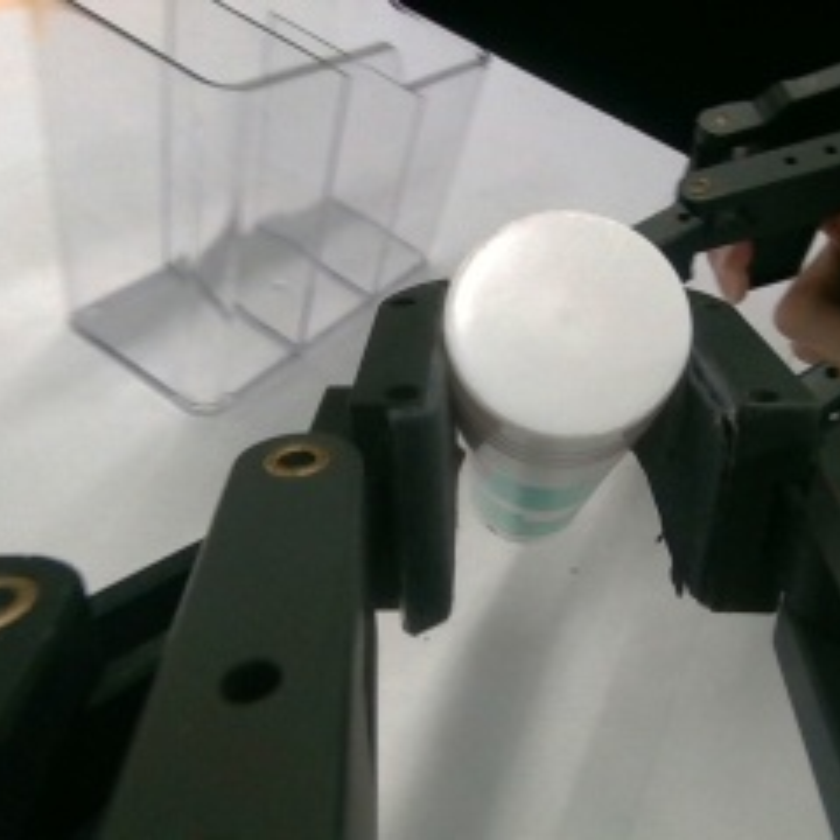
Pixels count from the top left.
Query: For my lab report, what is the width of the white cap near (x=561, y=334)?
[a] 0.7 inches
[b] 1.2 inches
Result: [b] 1.2 inches
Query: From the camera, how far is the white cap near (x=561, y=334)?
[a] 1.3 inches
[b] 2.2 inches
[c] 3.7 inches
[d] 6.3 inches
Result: [c] 3.7 inches
